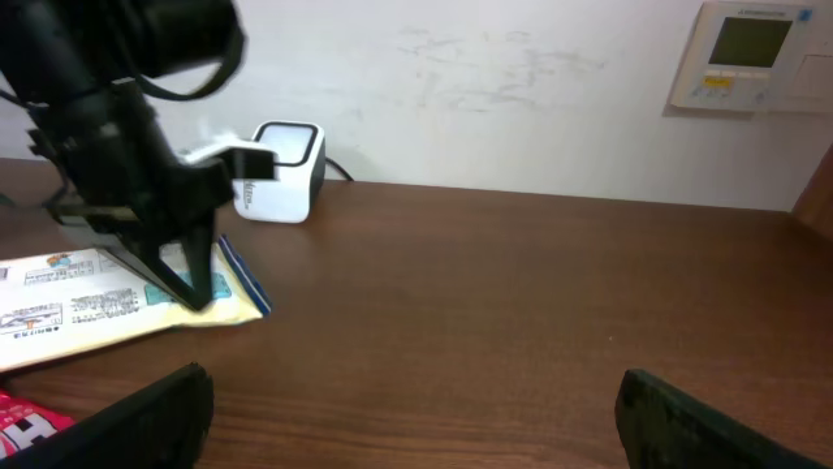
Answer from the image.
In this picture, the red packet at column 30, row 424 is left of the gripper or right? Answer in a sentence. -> Compared with the jaws, the red packet at column 30, row 424 is off to the left.
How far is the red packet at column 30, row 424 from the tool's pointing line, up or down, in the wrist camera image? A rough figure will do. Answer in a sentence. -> The gripper's vertical error to the red packet at column 30, row 424, expressed in its own frame, is 13 centimeters down.
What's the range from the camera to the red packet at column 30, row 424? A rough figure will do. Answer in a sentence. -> From where the picture was taken, the red packet at column 30, row 424 is about 24 centimeters away.
